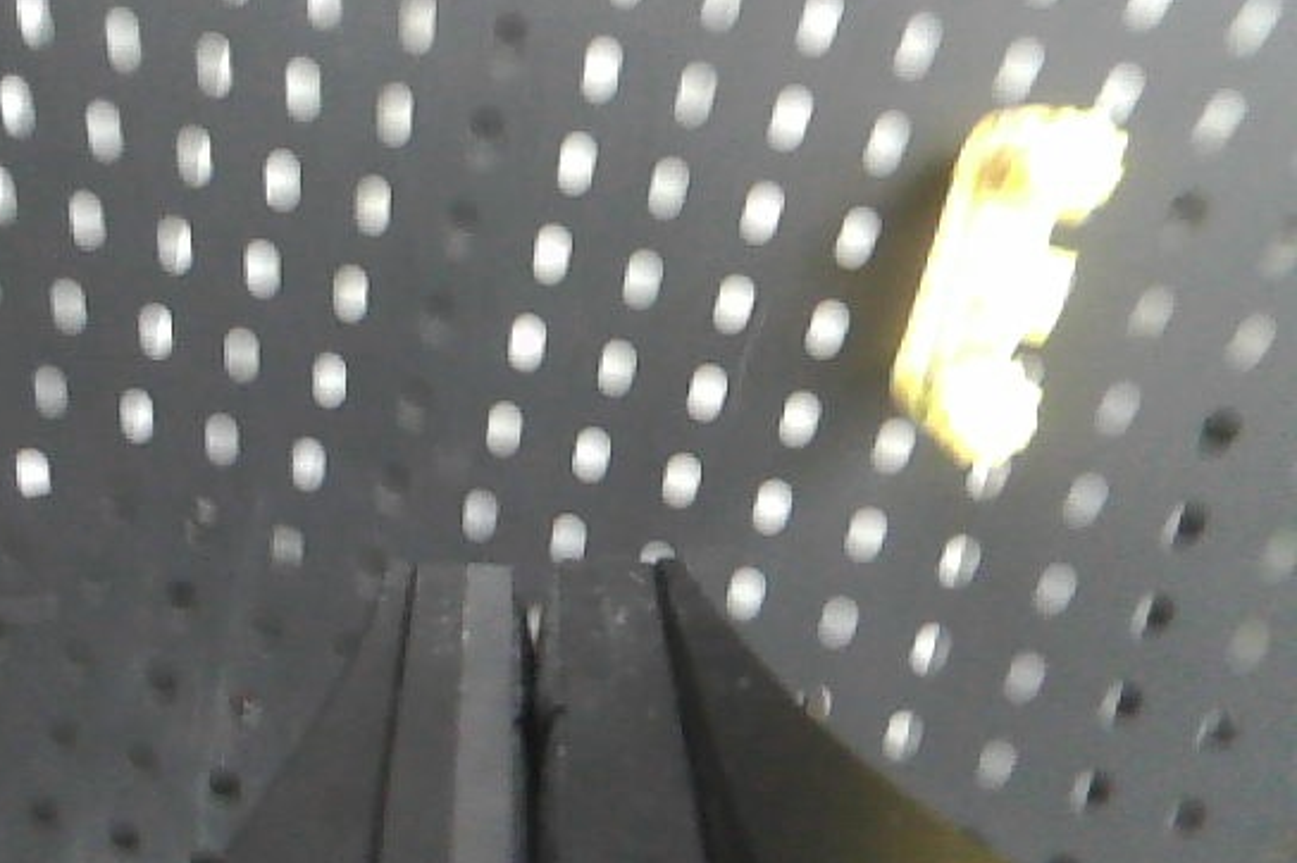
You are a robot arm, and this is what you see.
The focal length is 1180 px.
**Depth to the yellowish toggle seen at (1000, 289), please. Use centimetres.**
about 18.9 centimetres

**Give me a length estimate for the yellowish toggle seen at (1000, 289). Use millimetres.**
about 59 millimetres

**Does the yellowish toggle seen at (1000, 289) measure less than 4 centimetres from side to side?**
yes

